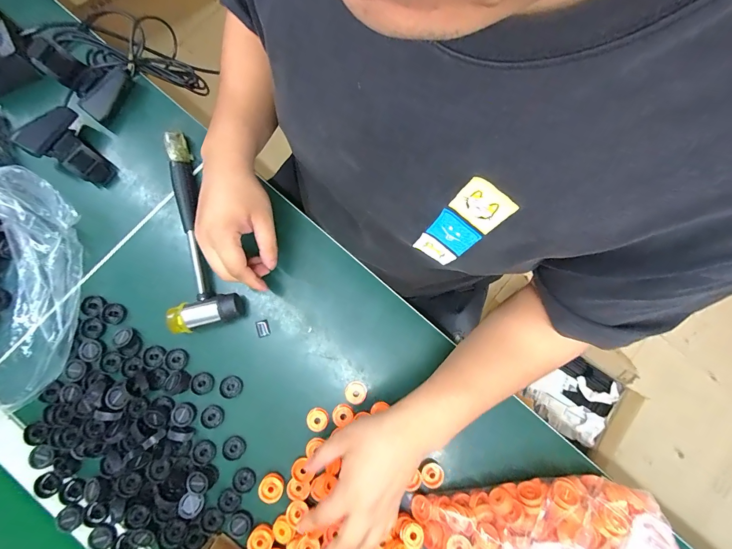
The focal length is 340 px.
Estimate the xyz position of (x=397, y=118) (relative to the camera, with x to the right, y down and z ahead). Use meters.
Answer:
(0.021, -0.105, 0.229)

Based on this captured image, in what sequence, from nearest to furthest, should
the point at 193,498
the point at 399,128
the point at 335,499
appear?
the point at 399,128 → the point at 335,499 → the point at 193,498

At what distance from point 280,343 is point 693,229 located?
379 mm

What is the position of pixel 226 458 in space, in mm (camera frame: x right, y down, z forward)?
(-160, 210, 389)

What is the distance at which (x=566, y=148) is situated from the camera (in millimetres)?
177

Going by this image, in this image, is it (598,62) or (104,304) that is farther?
(104,304)

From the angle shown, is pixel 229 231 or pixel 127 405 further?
pixel 127 405

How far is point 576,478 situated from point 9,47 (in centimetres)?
83.9

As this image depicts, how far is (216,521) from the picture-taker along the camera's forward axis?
38.0cm

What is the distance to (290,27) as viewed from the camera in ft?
0.791

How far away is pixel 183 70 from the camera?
0.475m

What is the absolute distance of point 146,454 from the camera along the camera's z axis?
37.6cm

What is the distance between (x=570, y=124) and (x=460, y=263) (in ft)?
0.486

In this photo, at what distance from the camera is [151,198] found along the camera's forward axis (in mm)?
431

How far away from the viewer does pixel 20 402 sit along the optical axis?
0.375 m

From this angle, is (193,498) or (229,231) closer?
(229,231)

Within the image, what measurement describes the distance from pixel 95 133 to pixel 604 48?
0.561m

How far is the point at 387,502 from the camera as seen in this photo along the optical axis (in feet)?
1.058

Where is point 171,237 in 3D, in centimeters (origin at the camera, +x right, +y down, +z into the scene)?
(-24.9, -4.7, 43.6)

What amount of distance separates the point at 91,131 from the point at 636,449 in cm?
173.0

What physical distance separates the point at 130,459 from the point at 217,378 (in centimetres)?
11.5

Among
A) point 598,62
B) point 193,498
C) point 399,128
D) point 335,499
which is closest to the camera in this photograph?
point 598,62

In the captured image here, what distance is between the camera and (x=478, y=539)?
350 millimetres
